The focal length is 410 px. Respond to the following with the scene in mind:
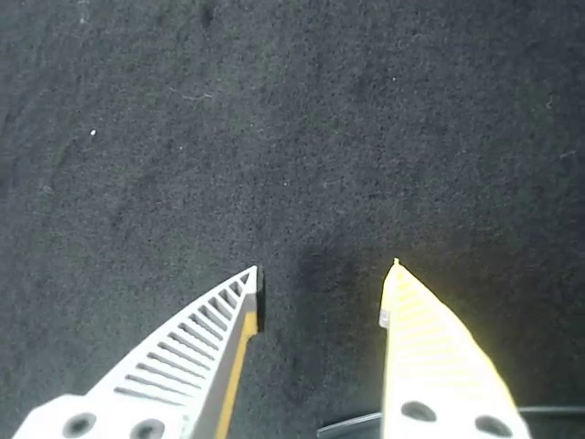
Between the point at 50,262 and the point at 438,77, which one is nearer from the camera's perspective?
the point at 438,77

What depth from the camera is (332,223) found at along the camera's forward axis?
13.8cm

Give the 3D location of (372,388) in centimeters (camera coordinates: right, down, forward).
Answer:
(2.9, 5.5, 13.3)

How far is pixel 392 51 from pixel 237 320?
3.87 inches

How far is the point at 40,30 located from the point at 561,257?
20.7 centimetres

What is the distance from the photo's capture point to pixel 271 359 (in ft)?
0.464

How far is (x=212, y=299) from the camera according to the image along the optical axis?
10.8 cm

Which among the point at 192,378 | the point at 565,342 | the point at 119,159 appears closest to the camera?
the point at 192,378

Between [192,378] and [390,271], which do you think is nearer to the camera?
[192,378]

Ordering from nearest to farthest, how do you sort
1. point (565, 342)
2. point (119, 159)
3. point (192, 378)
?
point (192, 378)
point (565, 342)
point (119, 159)

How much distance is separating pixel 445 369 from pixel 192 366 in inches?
2.03

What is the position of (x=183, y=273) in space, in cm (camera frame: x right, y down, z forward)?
(-3.6, 2.2, 15.1)

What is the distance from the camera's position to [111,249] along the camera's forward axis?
0.159 metres

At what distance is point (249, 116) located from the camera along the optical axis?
0.147 metres

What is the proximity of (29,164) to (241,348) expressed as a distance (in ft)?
0.416

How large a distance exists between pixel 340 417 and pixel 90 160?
0.131 metres

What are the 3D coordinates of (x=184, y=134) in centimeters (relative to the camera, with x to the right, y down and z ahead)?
(-3.6, -2.9, 15.3)

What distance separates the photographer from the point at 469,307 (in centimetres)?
12.7

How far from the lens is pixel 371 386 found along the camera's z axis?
133 mm

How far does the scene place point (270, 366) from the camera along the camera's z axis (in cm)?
14.2

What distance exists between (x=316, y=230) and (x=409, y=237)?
30 mm

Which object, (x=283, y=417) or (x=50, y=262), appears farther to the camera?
(x=50, y=262)

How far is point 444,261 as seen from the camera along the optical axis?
129 millimetres
